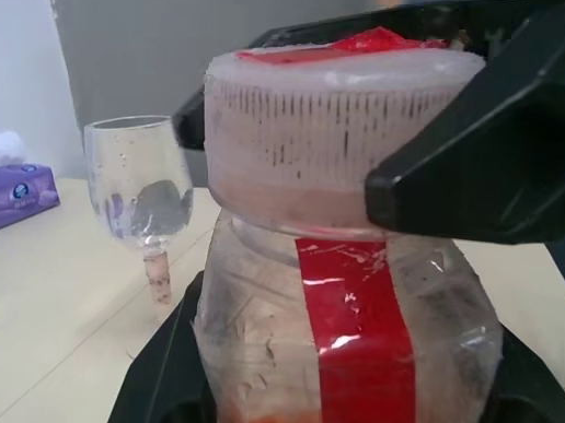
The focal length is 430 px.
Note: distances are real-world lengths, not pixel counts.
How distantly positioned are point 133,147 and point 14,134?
473 mm

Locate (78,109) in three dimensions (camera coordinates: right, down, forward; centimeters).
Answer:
(-38.4, -19.2, 82.0)

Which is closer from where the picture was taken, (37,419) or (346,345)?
(346,345)

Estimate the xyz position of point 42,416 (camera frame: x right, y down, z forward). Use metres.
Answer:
(-0.153, 0.131, 0.266)

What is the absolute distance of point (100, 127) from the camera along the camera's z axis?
290 mm

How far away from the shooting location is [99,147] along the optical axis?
0.273 m

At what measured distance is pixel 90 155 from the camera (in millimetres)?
277

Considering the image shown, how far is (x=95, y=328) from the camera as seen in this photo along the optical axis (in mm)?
351

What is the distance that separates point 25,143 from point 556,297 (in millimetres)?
765

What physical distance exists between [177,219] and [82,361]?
0.131 meters

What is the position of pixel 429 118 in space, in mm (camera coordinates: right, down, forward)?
(19, -12, 58)

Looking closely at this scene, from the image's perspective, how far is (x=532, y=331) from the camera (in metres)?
0.315

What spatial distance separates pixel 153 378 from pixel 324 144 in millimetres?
41

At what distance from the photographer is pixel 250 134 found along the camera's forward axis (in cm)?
5.9

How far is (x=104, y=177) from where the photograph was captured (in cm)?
27.5

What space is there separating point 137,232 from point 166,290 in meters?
0.055

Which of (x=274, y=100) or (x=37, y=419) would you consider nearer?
(x=274, y=100)

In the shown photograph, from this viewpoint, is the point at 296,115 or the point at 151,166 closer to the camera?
the point at 296,115

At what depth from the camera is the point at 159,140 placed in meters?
0.286

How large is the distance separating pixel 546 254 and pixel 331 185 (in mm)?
439

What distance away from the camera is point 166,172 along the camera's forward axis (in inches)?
11.47
